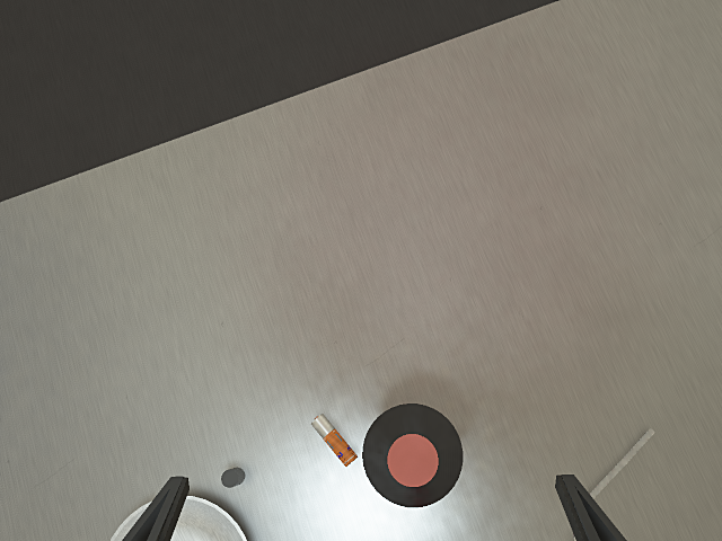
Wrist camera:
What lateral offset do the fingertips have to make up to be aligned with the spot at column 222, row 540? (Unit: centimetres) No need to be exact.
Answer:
Left by 13cm.
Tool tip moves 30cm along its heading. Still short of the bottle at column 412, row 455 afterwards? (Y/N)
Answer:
N.
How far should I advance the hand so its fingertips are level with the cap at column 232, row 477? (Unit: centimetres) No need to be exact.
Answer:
31cm.
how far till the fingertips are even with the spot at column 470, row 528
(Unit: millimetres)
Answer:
295mm.
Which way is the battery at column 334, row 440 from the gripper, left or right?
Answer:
Left.
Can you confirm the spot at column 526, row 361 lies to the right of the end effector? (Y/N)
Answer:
Y.
